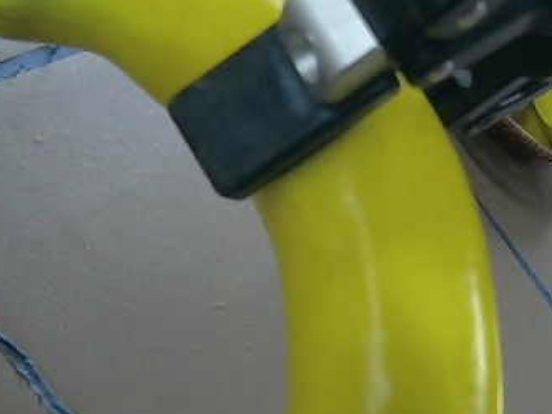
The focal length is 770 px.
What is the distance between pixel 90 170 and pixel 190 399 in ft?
0.427

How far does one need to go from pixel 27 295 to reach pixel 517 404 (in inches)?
13.70

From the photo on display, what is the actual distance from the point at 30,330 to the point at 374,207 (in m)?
0.265

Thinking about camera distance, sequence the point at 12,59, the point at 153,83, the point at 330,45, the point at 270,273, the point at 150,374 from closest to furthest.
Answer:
the point at 330,45 < the point at 153,83 < the point at 150,374 < the point at 12,59 < the point at 270,273

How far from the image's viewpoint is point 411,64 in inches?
4.68

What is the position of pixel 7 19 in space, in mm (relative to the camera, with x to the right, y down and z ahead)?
(-54, -38, 165)

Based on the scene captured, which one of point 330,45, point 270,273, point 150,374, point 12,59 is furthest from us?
point 270,273

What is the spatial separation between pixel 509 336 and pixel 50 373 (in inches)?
13.84

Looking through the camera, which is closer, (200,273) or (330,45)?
(330,45)

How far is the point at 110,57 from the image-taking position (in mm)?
157

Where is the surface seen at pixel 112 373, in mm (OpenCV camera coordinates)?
(-76, 78, 365)

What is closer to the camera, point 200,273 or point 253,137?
point 253,137

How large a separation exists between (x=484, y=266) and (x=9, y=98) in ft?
1.085

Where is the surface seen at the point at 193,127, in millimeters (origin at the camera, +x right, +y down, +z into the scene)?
(-13, -13, 129)

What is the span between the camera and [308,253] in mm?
129

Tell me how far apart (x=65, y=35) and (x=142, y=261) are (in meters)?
0.254

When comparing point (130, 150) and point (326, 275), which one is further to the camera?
point (130, 150)

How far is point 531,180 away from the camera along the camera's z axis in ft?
2.303

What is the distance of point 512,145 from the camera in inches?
26.94

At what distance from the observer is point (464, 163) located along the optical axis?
0.645 meters

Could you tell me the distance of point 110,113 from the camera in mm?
441

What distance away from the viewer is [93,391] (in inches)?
13.99

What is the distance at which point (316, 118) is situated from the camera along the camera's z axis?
0.403 ft
